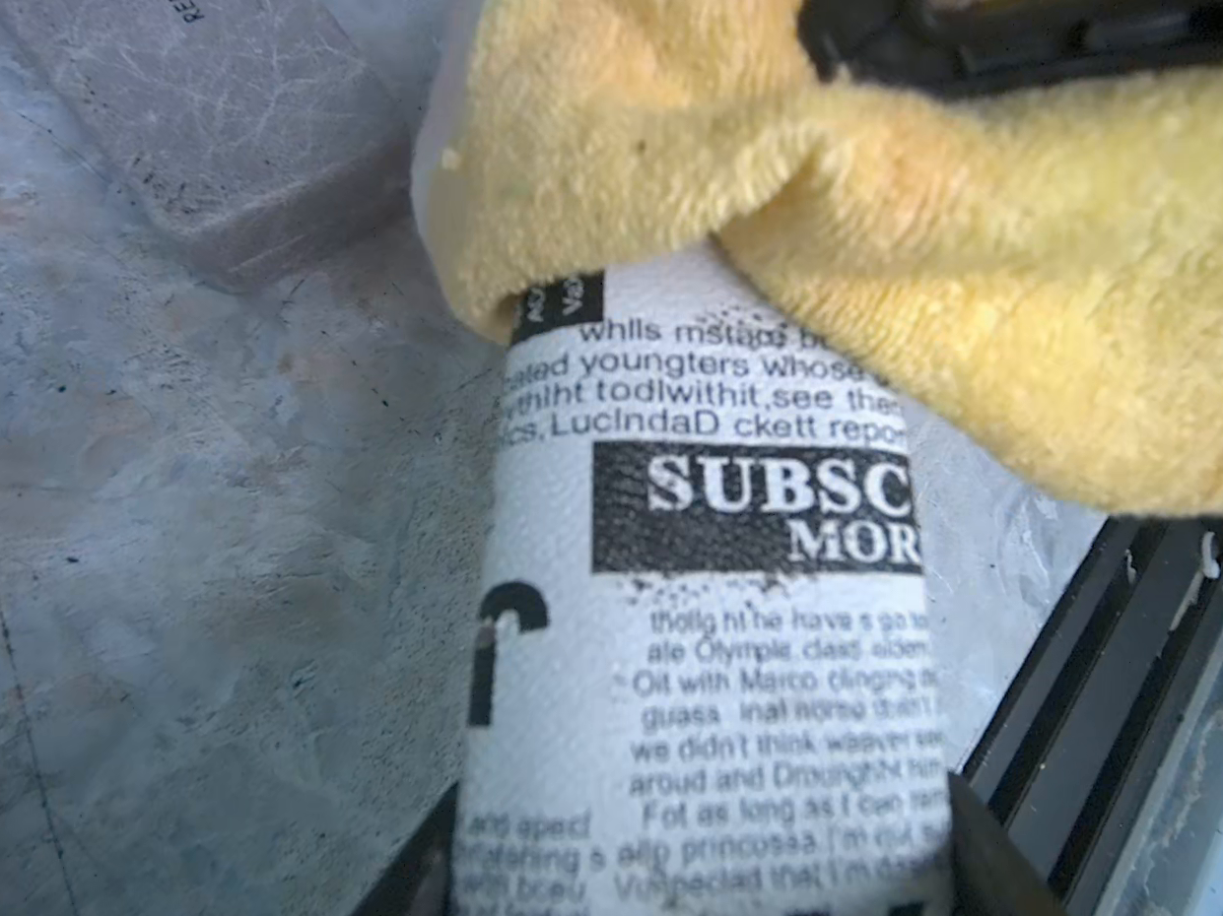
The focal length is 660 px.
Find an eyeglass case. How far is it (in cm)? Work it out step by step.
Location: (723, 640)
Opposite edges: (479, 626), (930, 644)
Apparent span = √((930 - 479)² + (644 - 626)²) = 451 px
True span ≈ 5.7 cm
Depth = focal length × true span / apparent span = 660 × 5.7 / 451 = 8.3 cm
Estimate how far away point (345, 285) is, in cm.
19.6
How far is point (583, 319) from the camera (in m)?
0.09
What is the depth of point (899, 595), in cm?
8.7
